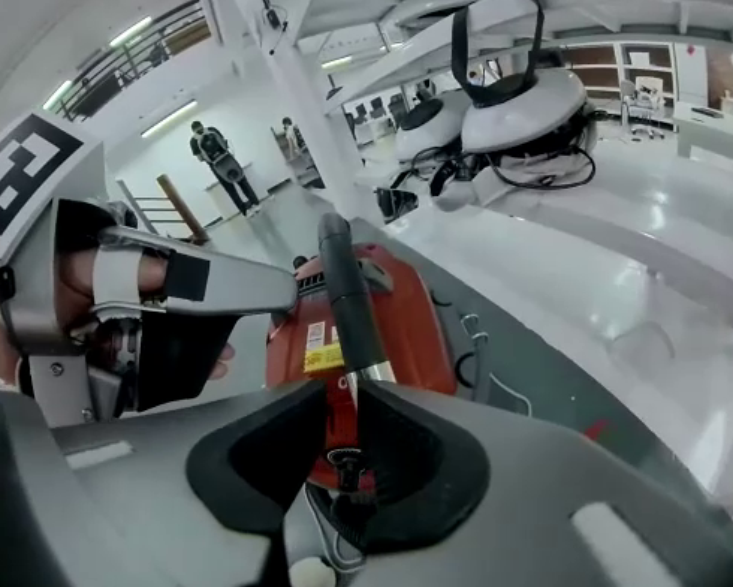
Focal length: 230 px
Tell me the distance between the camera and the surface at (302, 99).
Roughly 94.2 centimeters.
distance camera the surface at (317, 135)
Roughly 109.1 centimeters.
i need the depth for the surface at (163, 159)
Roughly 262.9 centimeters.
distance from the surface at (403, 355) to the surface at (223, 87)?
Roughly 490.7 centimeters.
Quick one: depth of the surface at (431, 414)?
Roughly 7.6 centimeters.
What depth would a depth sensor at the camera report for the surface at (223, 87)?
Roughly 249.2 centimeters.
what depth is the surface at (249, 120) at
Roughly 300.6 centimeters.
